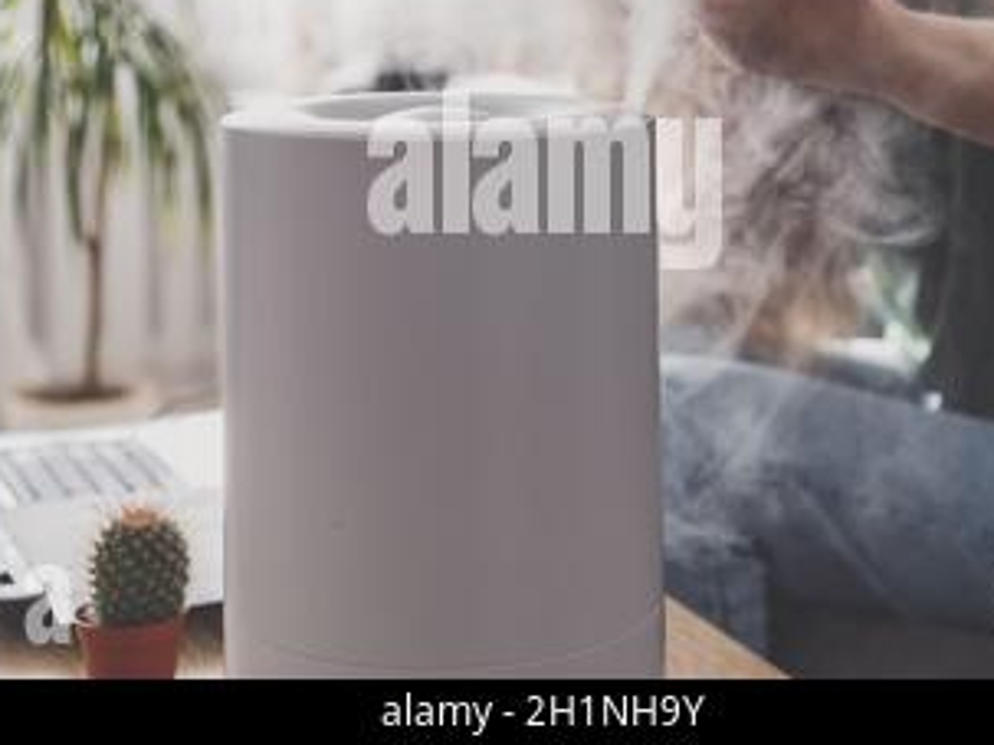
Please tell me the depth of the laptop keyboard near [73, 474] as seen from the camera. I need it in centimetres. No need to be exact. 146 centimetres
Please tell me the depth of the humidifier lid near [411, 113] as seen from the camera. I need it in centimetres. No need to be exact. 101 centimetres
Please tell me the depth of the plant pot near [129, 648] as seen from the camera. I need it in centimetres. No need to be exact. 111 centimetres
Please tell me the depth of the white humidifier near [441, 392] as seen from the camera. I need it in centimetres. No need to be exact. 95 centimetres
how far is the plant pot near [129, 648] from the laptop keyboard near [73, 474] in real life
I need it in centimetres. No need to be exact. 37 centimetres
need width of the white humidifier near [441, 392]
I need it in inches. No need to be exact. 7 inches
